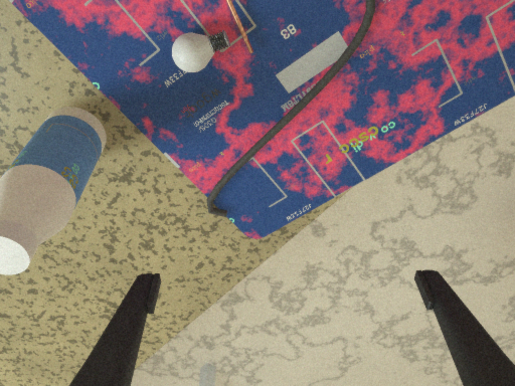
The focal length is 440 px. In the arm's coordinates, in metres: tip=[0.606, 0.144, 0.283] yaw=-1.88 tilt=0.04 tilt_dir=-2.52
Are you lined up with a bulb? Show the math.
Bulb: pixel (197, 49)
Going straight down, the gripper lands at: (261, 64)
Error right in the picture ≈ -0.044 m
Error up in the picture ≈ 0.020 m
Picture right, in the arm's axes = (cos(yaw), sin(yaw)) = (cos(-1.88), sin(-1.88)) = (-0.304, -0.953)
Picture up, in the arm's axes = (-sin(yaw), cos(yaw)) = (0.953, -0.304)
Move = error right × picture right + error up × picture up = -0.044 × (-0.304, -0.953) + 0.020 × (0.953, -0.304) = (0.032, 0.036) m
Target = tip + move = (0.606, 0.144) + (0.032, 0.036) = (0.638, 0.180) m
Distance to move = √(0.032² + 0.036²) = 0.048 m
Lined up (within 0.02 m)? 0.048 ≥ 0.02, so no
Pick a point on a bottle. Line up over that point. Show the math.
Bottle: pixel (46, 183)
Going straight down, the gripper lands at: (261, 64)
Error right in the picture ≈ -0.135 m
Error up in the picture ≈ -0.036 m
Picture right, in the arm's axes = (cos(yaw), sin(yaw)) = (cos(-1.88), sin(-1.88)) = (-0.304, -0.953)
Picture up, in the arm's axes = (-sin(yaw), cos(yaw)) = (0.953, -0.304)
Move = error right × picture right + error up × picture up = -0.135 × (-0.304, -0.953) + (-0.036) × (0.953, -0.304) = (0.007, 0.140) m
Target = tip + move = (0.606, 0.144) + (0.007, 0.140) = (0.613, 0.284) m
Distance to move = √(0.007² + 0.140²) = 0.140 m
Lined up before moving (within 0.02 m)? 0.140 ≥ 0.02, so no
